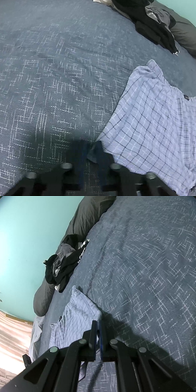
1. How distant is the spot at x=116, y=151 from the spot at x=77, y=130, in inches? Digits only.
2.1
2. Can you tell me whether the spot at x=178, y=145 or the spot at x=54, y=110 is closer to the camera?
spot at x=54, y=110
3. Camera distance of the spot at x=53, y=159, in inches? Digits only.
3.8
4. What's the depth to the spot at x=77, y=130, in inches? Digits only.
4.8
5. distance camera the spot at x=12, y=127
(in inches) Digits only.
3.7
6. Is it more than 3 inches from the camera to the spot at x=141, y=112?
Yes.
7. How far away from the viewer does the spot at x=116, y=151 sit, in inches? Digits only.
5.0
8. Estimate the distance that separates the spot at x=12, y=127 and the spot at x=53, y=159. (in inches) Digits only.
2.3
